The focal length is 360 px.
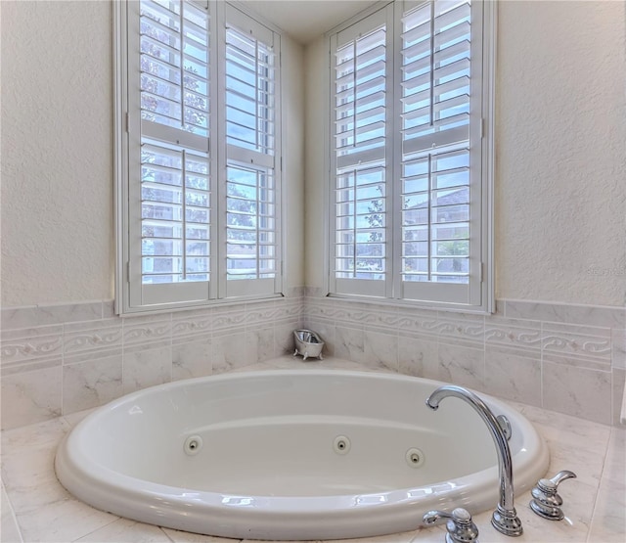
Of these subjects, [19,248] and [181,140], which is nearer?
[19,248]

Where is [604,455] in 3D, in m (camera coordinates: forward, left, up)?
(1.12, -0.92, -0.58)

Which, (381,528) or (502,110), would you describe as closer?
(381,528)

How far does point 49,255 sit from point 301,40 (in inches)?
80.6

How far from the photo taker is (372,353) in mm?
2098

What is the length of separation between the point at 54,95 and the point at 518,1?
1974mm

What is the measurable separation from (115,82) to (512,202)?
1812 mm

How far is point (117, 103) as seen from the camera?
61.5 inches

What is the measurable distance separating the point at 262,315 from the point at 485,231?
1.33 metres

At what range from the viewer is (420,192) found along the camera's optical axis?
1.84m

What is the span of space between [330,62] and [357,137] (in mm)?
584

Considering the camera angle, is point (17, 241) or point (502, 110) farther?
point (502, 110)

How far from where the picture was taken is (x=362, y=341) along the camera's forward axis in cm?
215

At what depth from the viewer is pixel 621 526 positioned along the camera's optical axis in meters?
0.78

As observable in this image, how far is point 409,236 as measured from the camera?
6.26ft

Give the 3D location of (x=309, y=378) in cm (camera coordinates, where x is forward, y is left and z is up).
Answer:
(187, 2, -56)

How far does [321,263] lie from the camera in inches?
93.8

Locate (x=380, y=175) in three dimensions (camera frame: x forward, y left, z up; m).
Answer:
(2.05, -0.39, 0.55)

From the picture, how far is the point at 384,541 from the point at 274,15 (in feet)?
8.47

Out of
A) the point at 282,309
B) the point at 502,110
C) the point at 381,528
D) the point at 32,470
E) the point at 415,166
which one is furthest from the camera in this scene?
the point at 282,309

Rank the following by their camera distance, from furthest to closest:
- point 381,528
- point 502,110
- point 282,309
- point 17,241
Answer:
point 282,309
point 502,110
point 17,241
point 381,528

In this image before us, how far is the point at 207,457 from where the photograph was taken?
65.1 inches

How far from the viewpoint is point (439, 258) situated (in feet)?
5.87
